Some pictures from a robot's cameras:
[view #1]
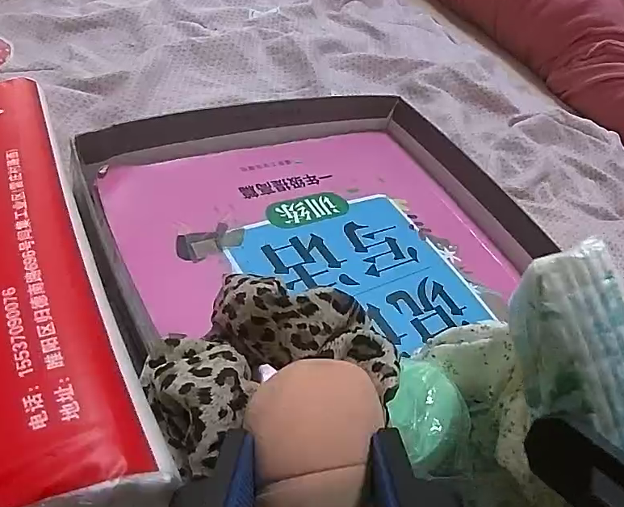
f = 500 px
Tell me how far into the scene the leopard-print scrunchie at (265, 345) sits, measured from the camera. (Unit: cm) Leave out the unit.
14.7
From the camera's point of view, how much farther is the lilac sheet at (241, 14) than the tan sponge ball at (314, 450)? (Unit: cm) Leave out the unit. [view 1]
34.9
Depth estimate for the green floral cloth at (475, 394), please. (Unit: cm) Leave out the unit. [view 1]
12.5
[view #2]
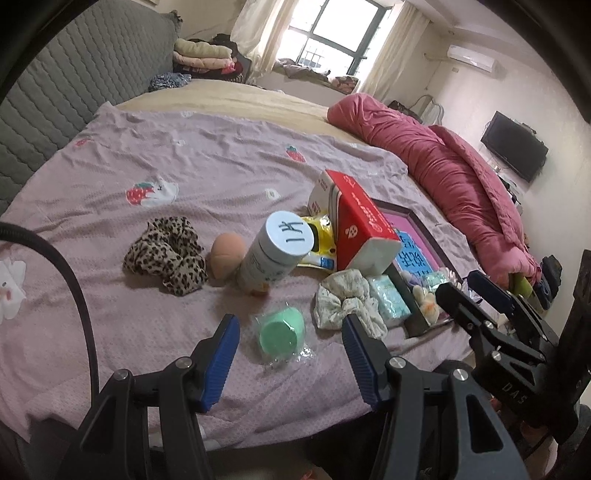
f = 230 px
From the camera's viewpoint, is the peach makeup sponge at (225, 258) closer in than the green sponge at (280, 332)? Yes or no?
no
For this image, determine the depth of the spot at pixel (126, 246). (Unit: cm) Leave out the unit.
21.9
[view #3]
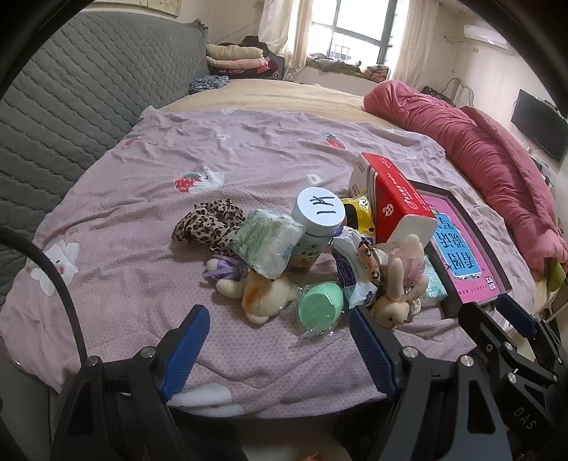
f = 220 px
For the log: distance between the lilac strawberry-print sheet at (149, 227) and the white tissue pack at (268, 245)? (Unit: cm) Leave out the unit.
19.3
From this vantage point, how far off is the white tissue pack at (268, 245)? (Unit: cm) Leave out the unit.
18.6
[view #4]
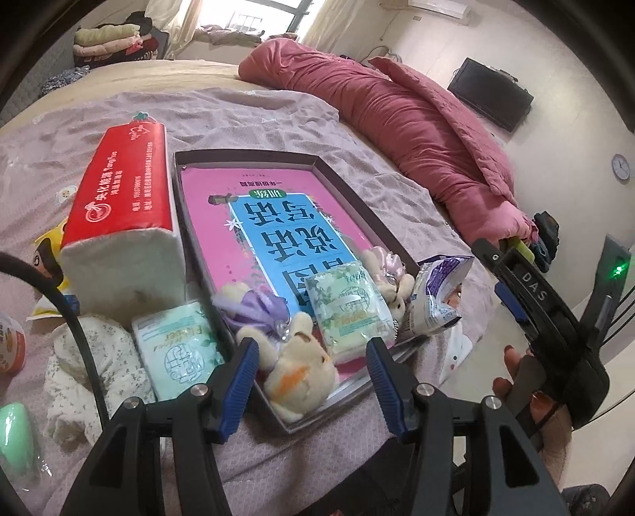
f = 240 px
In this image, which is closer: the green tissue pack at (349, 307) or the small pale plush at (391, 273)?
green tissue pack
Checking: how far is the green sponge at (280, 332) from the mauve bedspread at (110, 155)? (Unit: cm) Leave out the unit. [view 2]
47.4
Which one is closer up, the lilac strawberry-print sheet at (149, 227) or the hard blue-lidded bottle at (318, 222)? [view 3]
hard blue-lidded bottle
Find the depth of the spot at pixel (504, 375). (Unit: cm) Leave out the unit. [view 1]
12.3
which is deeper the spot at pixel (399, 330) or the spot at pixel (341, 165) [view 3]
spot at pixel (341, 165)
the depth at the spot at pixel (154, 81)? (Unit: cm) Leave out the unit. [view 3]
62.1
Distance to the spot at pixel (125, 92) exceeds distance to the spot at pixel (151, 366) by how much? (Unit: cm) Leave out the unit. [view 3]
40.1
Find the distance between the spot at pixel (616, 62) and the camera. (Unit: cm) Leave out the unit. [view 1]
49.7
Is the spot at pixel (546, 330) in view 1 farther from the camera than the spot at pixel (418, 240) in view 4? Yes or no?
no
